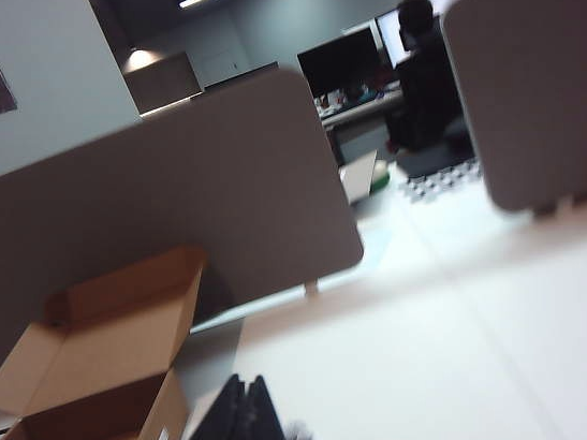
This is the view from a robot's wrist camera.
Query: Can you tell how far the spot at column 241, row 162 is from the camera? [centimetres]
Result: 71.5 cm.
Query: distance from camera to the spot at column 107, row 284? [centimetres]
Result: 75.8 cm.
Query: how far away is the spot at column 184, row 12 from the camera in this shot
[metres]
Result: 5.336 m.
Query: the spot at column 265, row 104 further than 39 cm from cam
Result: Yes.
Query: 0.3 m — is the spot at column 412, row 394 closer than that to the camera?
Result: No.
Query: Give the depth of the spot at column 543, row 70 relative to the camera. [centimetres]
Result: 66.8 cm.
